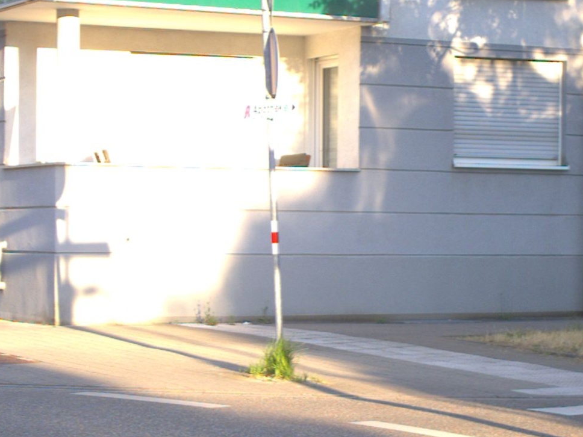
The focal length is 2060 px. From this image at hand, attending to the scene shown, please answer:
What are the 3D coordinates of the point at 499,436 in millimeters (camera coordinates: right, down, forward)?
(1449, 1514, 14468)

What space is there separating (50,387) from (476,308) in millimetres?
8689

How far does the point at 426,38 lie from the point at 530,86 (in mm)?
1688

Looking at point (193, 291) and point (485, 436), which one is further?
point (193, 291)

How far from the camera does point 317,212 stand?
2408 cm

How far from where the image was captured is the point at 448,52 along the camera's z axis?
25.0 meters

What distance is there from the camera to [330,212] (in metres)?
24.1

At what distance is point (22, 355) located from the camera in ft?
67.1

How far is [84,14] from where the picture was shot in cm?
2205

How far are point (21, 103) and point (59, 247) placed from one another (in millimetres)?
2081

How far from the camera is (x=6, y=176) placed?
24160 mm

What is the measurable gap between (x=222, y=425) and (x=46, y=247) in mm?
8567

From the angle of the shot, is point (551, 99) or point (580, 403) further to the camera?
point (551, 99)

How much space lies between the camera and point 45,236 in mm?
23152

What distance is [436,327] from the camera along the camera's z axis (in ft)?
81.8

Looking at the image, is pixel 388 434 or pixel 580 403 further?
pixel 580 403

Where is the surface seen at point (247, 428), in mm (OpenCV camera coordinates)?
(-319, 1508, 14913)

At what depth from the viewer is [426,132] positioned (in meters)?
24.9

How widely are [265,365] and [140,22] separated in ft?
16.1

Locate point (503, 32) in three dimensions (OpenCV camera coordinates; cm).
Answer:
(258, -225, 2545)

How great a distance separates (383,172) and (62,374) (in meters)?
6.90

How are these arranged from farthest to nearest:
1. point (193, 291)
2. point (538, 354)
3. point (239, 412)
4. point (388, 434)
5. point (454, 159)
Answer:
point (454, 159), point (193, 291), point (538, 354), point (239, 412), point (388, 434)

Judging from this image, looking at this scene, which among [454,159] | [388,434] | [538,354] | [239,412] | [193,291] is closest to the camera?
[388,434]
